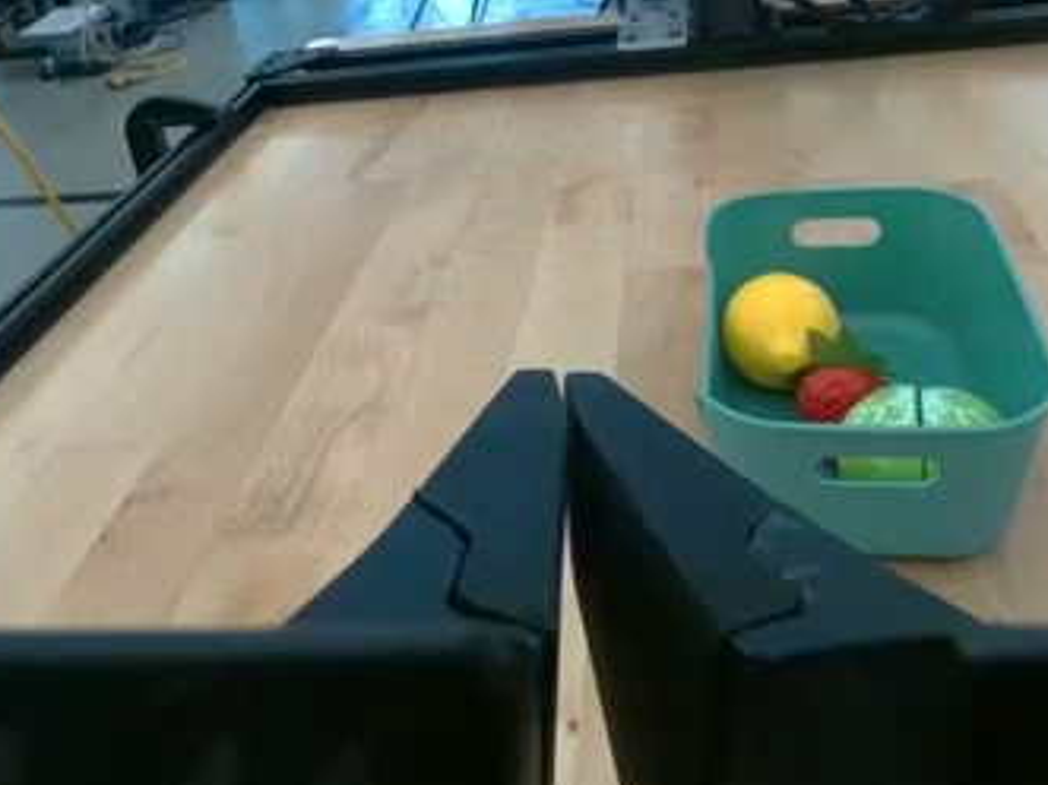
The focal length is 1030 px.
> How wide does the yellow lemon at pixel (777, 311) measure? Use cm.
Approx. 4.2 cm
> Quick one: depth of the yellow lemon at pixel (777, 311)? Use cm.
Approx. 37.0 cm
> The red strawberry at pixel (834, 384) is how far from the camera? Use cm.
Approx. 34.4 cm
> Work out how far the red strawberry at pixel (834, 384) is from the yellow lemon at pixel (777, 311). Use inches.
Approx. 1.4 in
